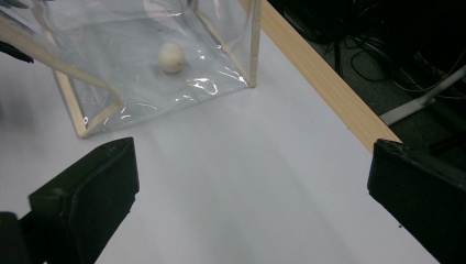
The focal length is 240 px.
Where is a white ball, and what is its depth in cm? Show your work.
Position in the image: (172, 61)
Endpoints: (158, 58), (184, 58)
Span in the image = 184 - 158 = 26 px
Physical span ~ 3.7 cm
Distance = focal length * physical span / span in the image = 240 * 3.7 / 26 = 34.2 cm
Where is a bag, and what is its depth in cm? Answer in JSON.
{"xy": [109, 42], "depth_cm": 36.6}
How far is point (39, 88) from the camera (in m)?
0.302
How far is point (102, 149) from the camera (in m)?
0.077
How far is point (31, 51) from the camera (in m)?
0.162
